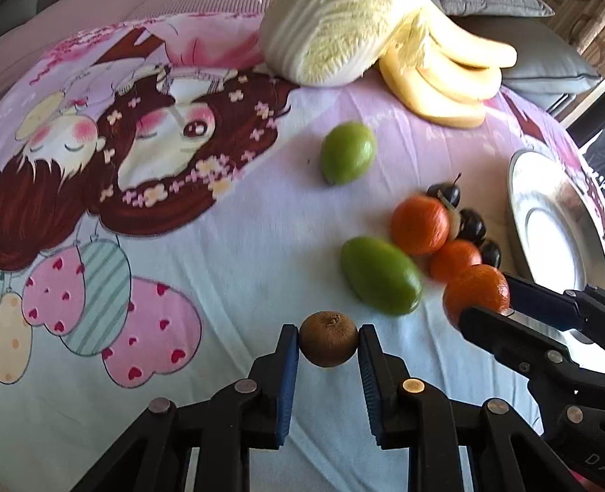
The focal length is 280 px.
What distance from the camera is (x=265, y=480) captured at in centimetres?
11.6

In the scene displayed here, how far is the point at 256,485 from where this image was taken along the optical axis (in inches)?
4.46

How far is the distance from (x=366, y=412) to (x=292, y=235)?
11.7 cm

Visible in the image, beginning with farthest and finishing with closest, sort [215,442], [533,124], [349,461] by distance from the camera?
[533,124]
[349,461]
[215,442]

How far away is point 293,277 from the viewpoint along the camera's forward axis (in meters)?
0.168

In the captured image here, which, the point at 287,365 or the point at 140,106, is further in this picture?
the point at 140,106

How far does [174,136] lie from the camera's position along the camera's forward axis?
0.195m

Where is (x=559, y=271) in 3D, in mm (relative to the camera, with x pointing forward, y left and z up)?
(219, -286, -24)

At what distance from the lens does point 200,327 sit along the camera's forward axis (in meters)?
0.146

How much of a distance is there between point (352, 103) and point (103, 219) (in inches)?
9.05

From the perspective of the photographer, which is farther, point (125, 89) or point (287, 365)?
point (125, 89)

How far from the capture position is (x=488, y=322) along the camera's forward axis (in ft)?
0.321

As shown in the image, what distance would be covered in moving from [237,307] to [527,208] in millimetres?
309

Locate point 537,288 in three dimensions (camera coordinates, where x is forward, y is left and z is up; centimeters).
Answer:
(11.0, -12.3, -2.1)

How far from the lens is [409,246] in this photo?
0.177 metres

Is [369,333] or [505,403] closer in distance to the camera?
[505,403]

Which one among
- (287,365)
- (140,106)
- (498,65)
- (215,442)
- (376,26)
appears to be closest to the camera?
(215,442)

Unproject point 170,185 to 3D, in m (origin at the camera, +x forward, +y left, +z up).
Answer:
(0.179, 0.092, 0.042)

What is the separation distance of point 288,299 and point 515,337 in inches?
4.75

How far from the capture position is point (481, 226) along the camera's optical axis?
7.65 inches

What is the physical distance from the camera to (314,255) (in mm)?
176

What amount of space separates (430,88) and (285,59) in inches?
5.81

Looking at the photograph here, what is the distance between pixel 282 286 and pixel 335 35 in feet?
0.625
